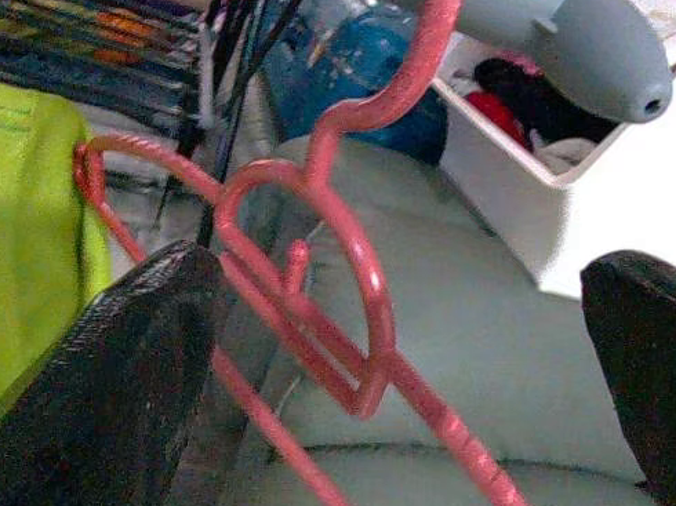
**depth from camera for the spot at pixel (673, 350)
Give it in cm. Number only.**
7

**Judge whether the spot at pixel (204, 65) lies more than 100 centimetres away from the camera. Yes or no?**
No

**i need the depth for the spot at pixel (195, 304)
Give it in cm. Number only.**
8

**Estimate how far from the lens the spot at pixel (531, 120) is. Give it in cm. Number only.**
61

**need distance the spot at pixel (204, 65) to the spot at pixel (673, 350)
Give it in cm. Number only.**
76

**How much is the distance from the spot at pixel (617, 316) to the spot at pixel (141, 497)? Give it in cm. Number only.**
7

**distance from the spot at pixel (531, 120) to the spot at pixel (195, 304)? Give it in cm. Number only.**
60

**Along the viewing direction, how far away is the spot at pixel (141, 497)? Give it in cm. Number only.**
7

